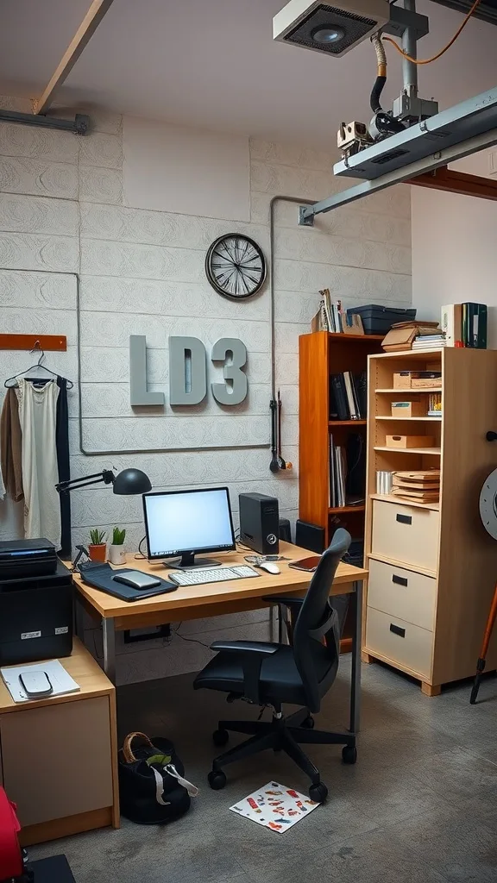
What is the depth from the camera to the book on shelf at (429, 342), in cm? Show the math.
Opposite edges: (412, 345), (446, 341)
Real size across the view ~ 19.0 cm
Size in the image = sqrt((446 - 412)**2 + (345 - 341)**2) = 34 px
Focal length ~ 700 px
Distance from the camera = focal length * real size / size in the image = 700 * 19.0 / 34 = 391.2 cm
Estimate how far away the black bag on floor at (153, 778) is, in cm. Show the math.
Opposite edges: (142, 732), (142, 824)
Real size across the view ~ 34.1 cm
Size in the image = 824 - 732 = 92 px
Distance from the camera = focal length * real size / size in the image = 700 * 34.1 / 92 = 259.5 cm
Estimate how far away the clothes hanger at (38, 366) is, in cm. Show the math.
Opposite edges: (0, 350), (67, 350)
Real size across the view ~ 34.2 cm
Size in the image = 67 - 0 = 67 px
Distance from the camera = focal length * real size / size in the image = 700 * 34.2 / 67 = 357.3 cm
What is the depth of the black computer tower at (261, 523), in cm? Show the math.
Opposite edges: (258, 493), (259, 553)
Real size across the view ~ 31.4 cm
Size in the image = sqrt((259 - 258)**2 + (553 - 493)**2) = 60 px
Distance from the camera = focal length * real size / size in the image = 700 * 31.4 / 60 = 366.3 cm
